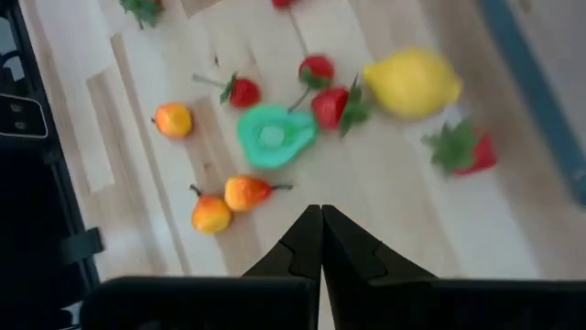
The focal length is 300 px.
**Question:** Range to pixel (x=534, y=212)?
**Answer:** 7.7 in from the camera.

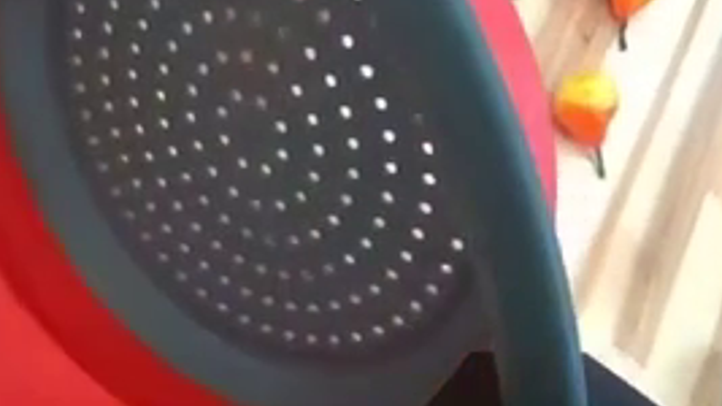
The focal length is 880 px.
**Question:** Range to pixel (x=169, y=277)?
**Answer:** 6.5 in from the camera.

